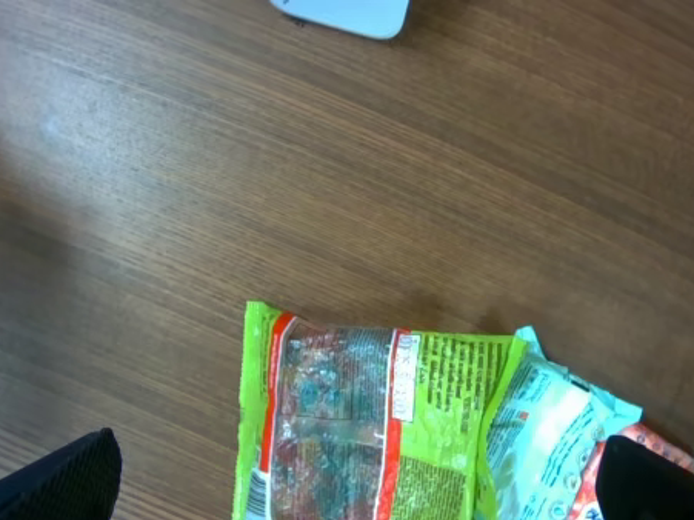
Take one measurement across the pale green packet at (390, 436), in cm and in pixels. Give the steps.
True size ≈ 13.0 cm
Opposite edges: (242, 417), (479, 448)
Apparent size = √((479 - 242)² + (448 - 417)²) = 239 px
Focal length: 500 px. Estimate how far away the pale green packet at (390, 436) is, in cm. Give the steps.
Depth = focal length · true size / apparent size = 500 · 13.0 / 239 = 27.2 cm
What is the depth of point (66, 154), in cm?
31.8
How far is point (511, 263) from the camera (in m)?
0.322
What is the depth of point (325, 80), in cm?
32.3
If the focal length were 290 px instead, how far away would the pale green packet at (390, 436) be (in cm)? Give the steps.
Depth = focal length · true size / apparent size = 290 · 13.0 / 239 = 15.8 cm
